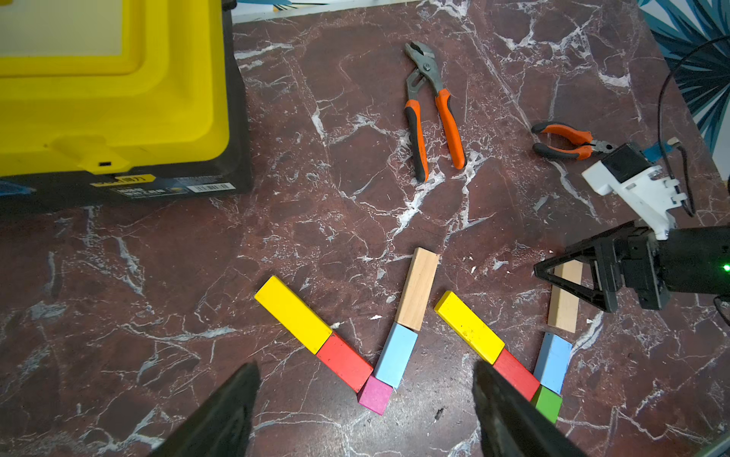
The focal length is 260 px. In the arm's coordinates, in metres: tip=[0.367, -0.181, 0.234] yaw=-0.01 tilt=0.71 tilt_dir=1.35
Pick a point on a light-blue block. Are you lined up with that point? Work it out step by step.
Light-blue block: at (401, 338)
Where the gripper would land if lowered vertically: (332, 315)
Error right in the image ≈ 0.080 m
Error up in the image ≈ -0.025 m
Image right, in the arm's axes = (cos(yaw), sin(yaw)) = (cos(-0.01), sin(-0.01)) = (1.000, -0.010)
Image up, in the arm's axes = (-sin(yaw), cos(yaw)) = (0.010, 1.000)
Move = error right × image right + error up × image up = 0.080 × (1.000, -0.010) + (-0.025) × (0.010, 1.000) = (0.080, -0.026) m
Target = tip + move = (0.367, -0.181) + (0.080, -0.026) = (0.447, -0.207) m
Distance to move = √(0.080² + (-0.026)²) = 0.084 m
Lined up (within 0.02 m)? 0.084 ≥ 0.02, so no
